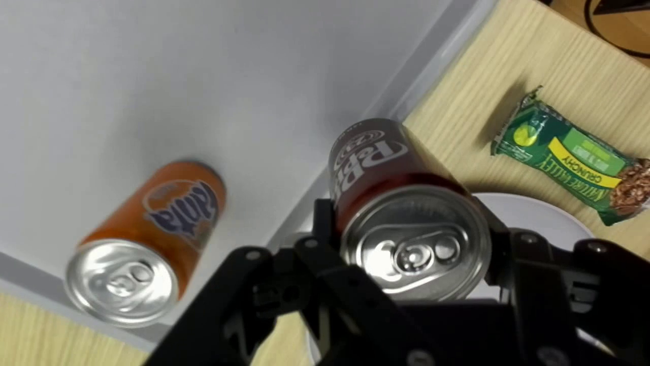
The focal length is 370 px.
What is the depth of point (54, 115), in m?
0.25
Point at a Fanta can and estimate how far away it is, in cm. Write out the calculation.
Location: (173, 214)
Edge pixels: (86, 312), (224, 183)
Size in pixels = sqrt((224 - 86)^2 + (312 - 183)^2) = 189 px
Real size: about 11.4 cm
Distance from the camera = focal length * real size / size in pixels = 370 * 11.4 / 189 = 22.3 cm
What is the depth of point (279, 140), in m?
0.27
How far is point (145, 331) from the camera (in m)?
0.32
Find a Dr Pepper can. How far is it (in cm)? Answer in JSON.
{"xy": [373, 158], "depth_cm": 16.0}
